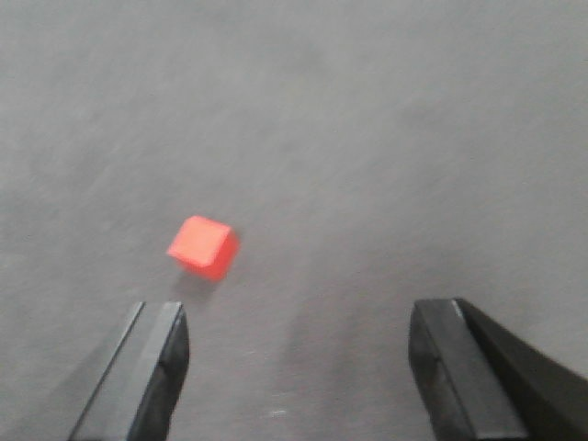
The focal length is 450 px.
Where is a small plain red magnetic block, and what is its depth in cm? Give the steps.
Location: (205, 245)
Opposite edges: (177, 233), (232, 259)
Apparent size = sqrt((232 - 177)^2 + (259 - 233)^2) = 61 px
Actual size ≈ 5.0 cm
Distance from the camera = focal length * actual size / apparent size = 450 * 5.0 / 61 = 36.9 cm
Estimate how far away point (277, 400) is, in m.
0.32
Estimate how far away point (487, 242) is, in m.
0.36
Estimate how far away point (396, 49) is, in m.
0.48
